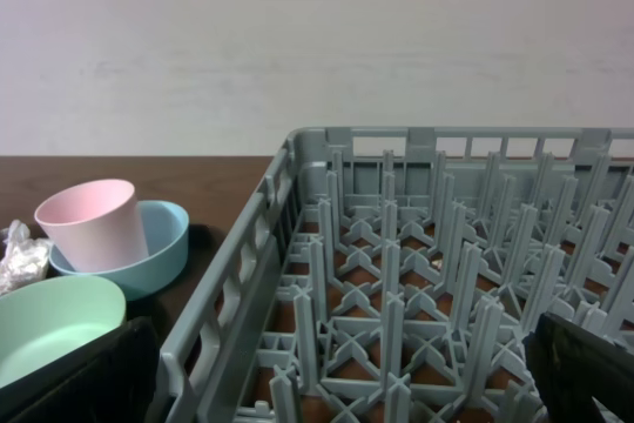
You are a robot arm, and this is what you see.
The horizontal offset in the image from the tool tip to the small light-blue bowl at (x=141, y=277) is 17 cm to the left.
The distance between the lens and the small light-blue bowl at (x=141, y=277) is 33 cm.
